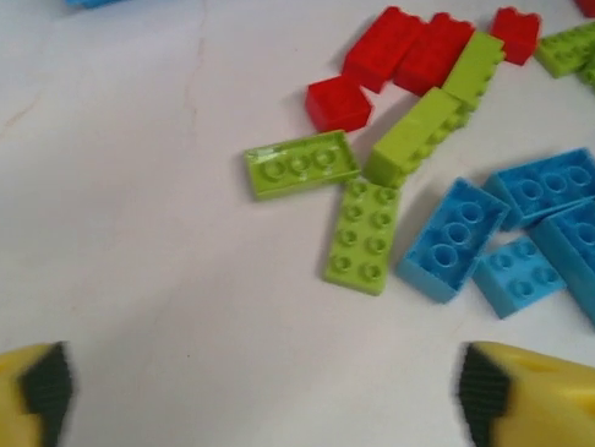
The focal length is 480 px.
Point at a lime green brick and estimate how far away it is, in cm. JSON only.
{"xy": [440, 114], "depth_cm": 28.1}
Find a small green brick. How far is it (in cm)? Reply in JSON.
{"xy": [565, 53], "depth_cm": 33.6}
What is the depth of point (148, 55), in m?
0.343
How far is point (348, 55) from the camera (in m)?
0.320
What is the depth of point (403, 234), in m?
0.277
